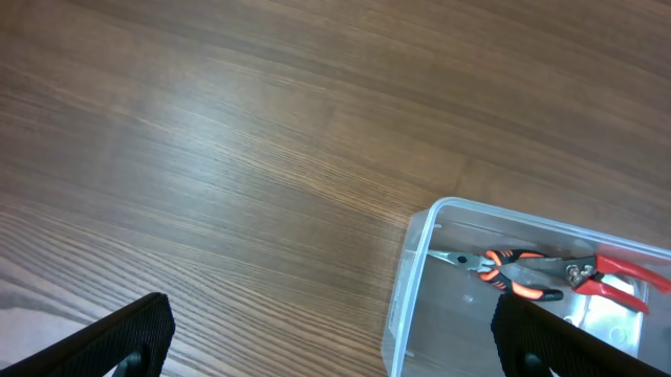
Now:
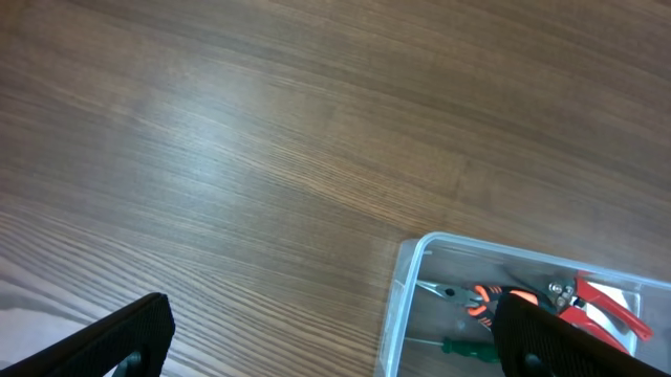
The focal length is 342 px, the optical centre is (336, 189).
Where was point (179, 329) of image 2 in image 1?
[179, 328]
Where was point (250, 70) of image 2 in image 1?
[250, 70]
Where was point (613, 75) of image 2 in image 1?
[613, 75]
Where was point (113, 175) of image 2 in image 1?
[113, 175]
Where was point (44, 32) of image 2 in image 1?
[44, 32]
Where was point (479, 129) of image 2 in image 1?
[479, 128]
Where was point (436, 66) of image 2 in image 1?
[436, 65]
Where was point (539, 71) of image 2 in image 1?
[539, 71]
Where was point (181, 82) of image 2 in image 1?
[181, 81]
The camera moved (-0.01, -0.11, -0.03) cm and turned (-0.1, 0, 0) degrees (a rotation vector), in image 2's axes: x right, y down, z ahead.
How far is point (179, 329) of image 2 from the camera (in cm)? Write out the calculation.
Same point in image 1: (179, 328)
Lens distortion: small
Without the rotation = (179, 328) rotated by (0.1, 0, 0) degrees = (179, 327)
Disparity in y = 327 - 329 = -2 px, too small to triangulate
Depth by eye ≈ 35.1 cm
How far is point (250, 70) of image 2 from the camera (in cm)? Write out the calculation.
Same point in image 1: (250, 70)
Lens distortion: small
Without the rotation = (250, 70) rotated by (0.1, 0, 0) degrees = (250, 69)
Disparity in y = 69 - 70 = -1 px, too small to triangulate
Depth by eye ≈ 38.4 cm
